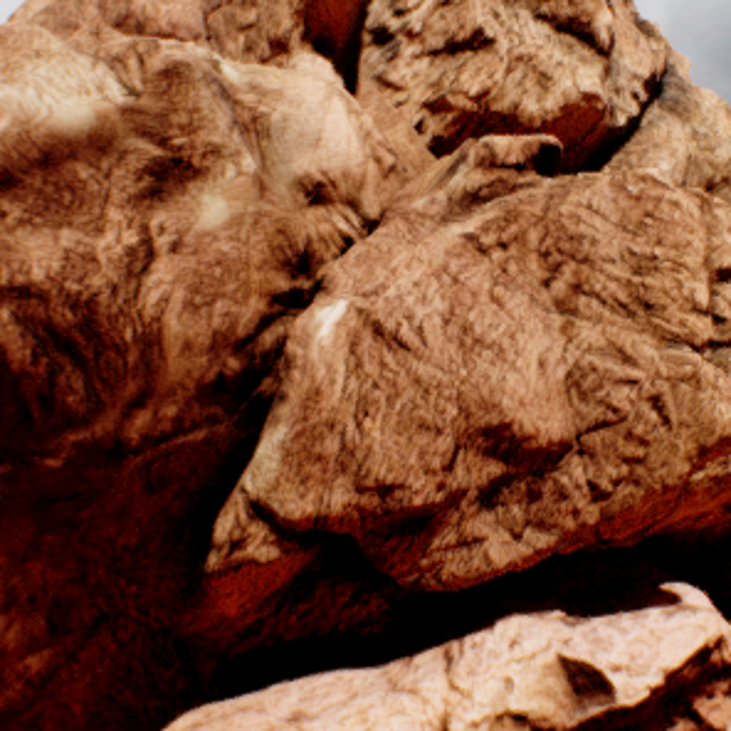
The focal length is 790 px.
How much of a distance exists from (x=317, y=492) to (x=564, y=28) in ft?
48.6

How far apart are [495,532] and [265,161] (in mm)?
9288

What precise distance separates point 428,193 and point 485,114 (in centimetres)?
411

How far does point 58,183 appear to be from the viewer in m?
13.2

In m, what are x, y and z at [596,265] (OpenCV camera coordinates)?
(5.14, -2.25, 16.87)

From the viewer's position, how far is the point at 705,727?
18.8 metres

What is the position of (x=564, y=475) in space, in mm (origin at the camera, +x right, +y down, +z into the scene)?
(4231, 2241, 16621)

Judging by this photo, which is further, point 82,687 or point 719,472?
point 719,472

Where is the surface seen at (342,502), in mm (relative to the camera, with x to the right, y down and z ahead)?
(-354, 2581, 16315)

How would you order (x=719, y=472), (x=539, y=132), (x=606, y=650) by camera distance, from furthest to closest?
1. (x=539, y=132)
2. (x=719, y=472)
3. (x=606, y=650)

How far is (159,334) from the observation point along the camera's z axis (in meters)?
14.4

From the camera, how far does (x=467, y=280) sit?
1677 cm

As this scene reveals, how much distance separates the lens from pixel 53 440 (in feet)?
43.7

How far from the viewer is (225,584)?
58.1ft

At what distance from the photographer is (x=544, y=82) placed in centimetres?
2068

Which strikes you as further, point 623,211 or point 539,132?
point 539,132

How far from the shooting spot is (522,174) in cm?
1930

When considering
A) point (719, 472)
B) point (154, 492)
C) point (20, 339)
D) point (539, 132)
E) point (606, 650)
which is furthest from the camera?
point (539, 132)

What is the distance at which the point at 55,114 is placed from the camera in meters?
13.2

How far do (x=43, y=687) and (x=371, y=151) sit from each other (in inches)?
504

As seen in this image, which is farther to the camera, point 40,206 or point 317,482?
point 317,482

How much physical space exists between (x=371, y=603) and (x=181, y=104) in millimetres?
11205

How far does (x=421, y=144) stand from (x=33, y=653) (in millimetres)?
14841
